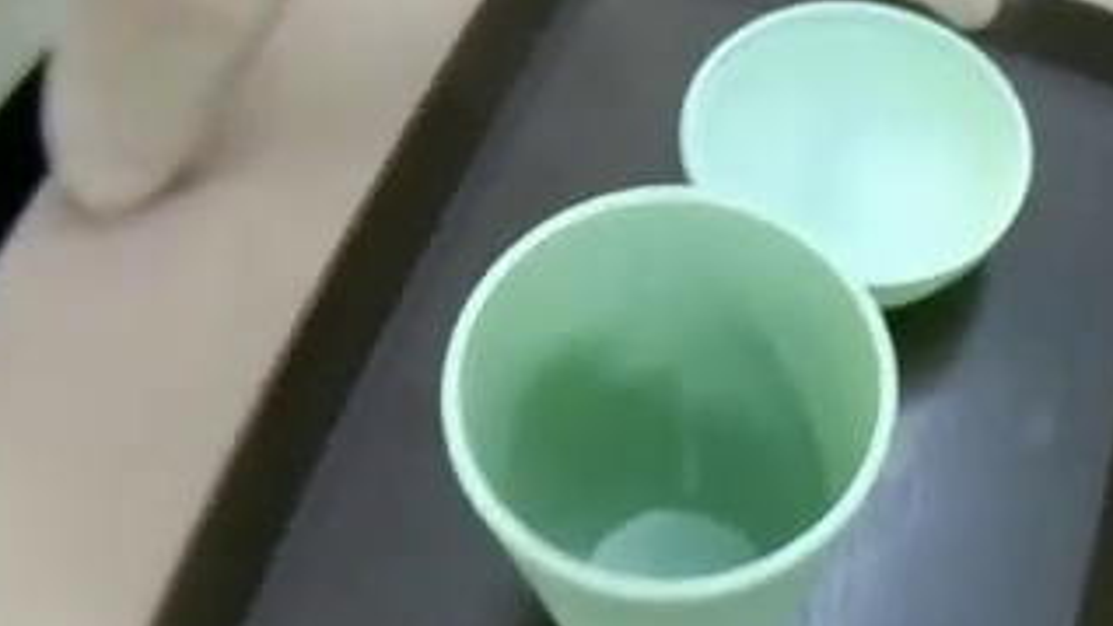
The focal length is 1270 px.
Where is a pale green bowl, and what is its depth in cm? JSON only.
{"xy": [859, 124], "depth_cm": 43.3}
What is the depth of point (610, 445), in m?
0.343
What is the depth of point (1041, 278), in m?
0.445
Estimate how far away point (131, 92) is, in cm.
40.3
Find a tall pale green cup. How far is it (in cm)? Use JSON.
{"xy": [663, 372], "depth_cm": 31.7}
